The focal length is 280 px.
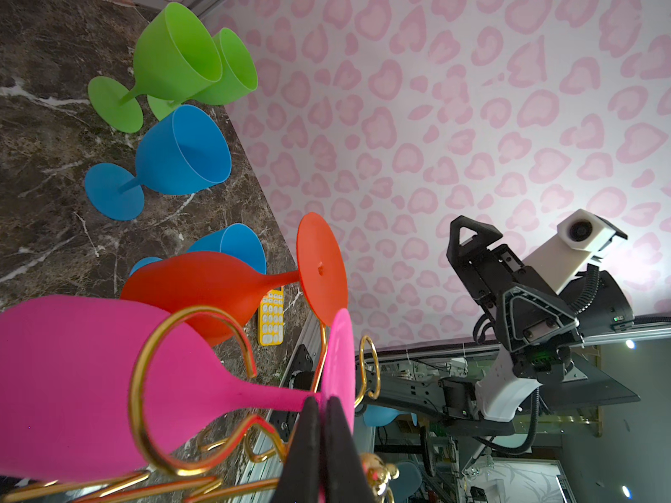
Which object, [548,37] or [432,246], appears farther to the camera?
[432,246]

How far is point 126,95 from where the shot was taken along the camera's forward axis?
38.3 centimetres

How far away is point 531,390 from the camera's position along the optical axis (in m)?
0.461

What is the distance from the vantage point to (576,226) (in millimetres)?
301

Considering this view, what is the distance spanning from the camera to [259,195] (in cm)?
69.0

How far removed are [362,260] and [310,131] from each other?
367mm

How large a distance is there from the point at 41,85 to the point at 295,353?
0.615 m

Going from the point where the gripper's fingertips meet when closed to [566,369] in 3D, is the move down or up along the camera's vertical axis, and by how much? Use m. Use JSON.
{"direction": "down", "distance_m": 0.096}

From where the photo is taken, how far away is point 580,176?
0.645 meters

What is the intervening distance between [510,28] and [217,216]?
64.7 centimetres

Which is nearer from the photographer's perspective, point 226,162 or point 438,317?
point 226,162

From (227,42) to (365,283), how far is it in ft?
2.146

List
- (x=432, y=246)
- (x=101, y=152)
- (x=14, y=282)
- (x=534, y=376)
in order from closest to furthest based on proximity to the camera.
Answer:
(x=14, y=282) → (x=101, y=152) → (x=534, y=376) → (x=432, y=246)

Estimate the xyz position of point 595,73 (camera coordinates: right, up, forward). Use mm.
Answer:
(486, 314, 561)

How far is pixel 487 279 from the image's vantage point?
1.161ft

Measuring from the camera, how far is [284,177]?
77.0 cm

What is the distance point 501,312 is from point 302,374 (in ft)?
1.611

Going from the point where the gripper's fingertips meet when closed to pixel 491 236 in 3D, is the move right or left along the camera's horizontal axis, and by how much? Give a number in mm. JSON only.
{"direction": "right", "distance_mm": 192}

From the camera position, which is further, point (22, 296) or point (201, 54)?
point (201, 54)

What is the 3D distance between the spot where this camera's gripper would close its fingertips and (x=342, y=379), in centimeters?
2.5

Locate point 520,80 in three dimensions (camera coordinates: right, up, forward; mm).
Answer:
(366, 318, 584)

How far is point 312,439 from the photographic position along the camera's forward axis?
0.073 metres

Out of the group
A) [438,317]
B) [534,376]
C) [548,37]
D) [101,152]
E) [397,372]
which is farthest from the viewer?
[397,372]

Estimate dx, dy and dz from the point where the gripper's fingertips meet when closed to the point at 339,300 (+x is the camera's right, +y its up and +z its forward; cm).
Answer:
(0.8, 1.8, 11.2)

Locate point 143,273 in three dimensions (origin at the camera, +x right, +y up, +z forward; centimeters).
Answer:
(-15.9, -1.7, 22.3)

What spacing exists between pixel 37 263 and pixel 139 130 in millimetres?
235

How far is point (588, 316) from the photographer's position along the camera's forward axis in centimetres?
34.6
